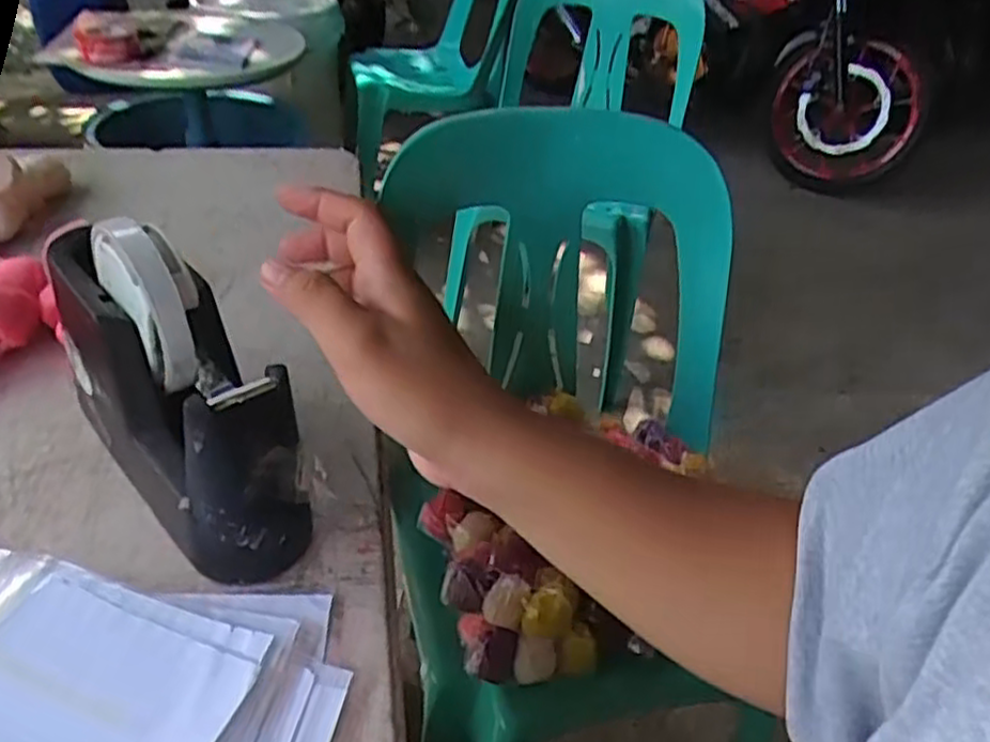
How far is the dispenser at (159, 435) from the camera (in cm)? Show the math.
Opposite edges: (65, 229), (300, 557)
Physical size ≈ 19.2 cm
Size in pixels = √((300 - 65)² + (557 - 229)²) = 403 px
Focal length ≈ 780 px
Depth = focal length × physical size / size in pixels = 780 × 19.2 / 403 = 37.2 cm
